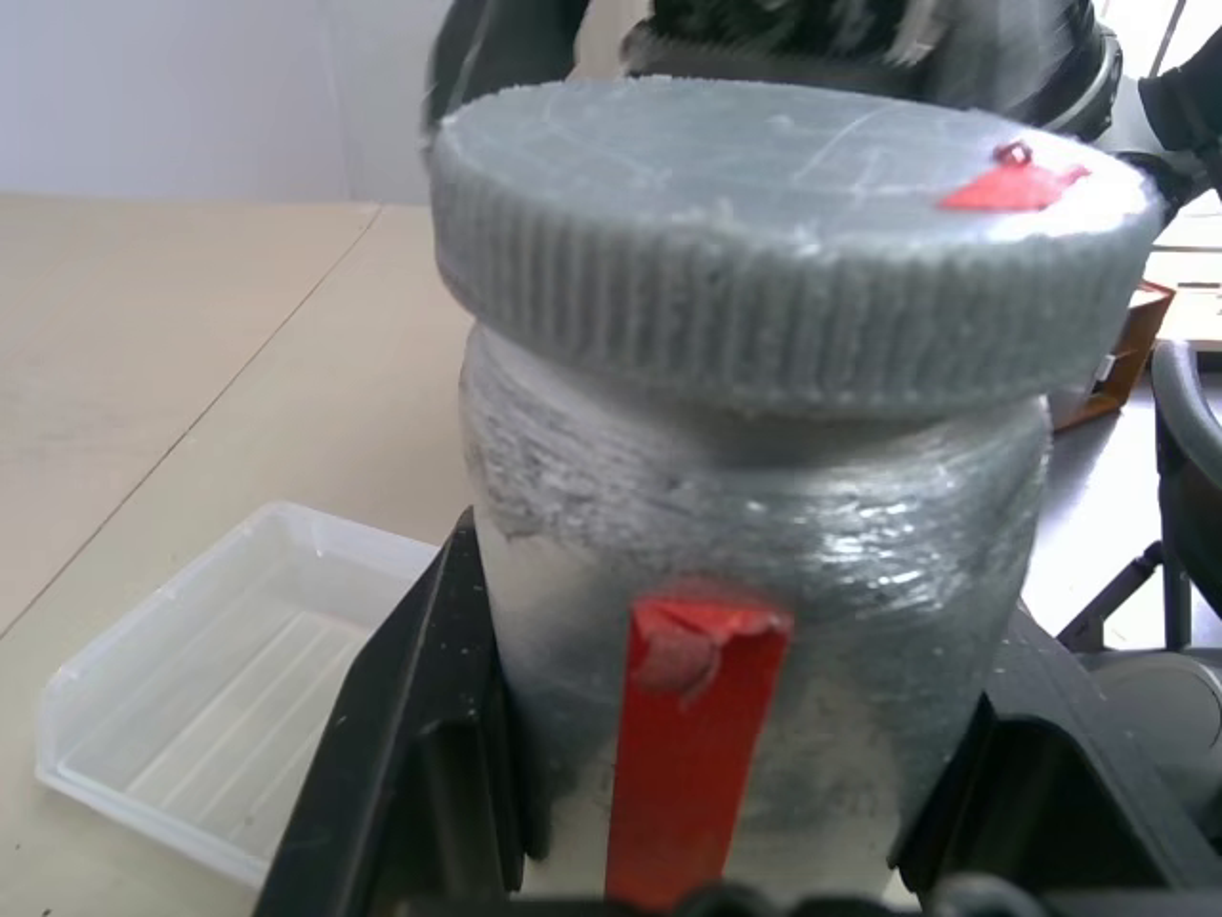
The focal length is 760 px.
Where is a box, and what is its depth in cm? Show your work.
Location: (230, 705)
Endpoints: (130, 829), (299, 507)
Span in pixels = √((299 − 130)² + (829 − 507)²) = 364 px
Actual span ≈ 11.9 cm
Depth = focal length × actual span ÷ span in pixels = 760 × 11.9 ÷ 364 = 24.8 cm
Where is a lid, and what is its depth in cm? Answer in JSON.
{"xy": [793, 241], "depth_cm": 4.7}
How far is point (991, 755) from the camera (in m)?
0.061
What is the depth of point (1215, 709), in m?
0.331
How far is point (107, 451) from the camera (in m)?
0.370
